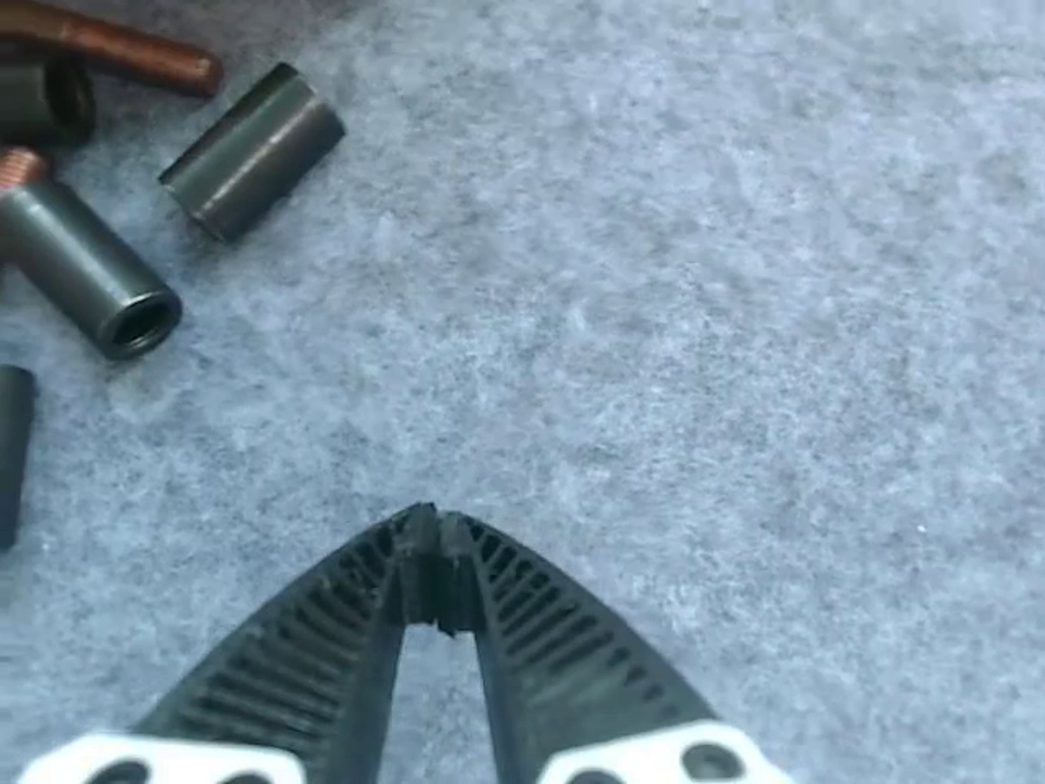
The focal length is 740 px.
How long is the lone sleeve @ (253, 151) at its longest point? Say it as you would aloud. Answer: three centimetres
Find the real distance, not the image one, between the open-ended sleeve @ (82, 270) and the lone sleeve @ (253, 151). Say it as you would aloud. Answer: four centimetres
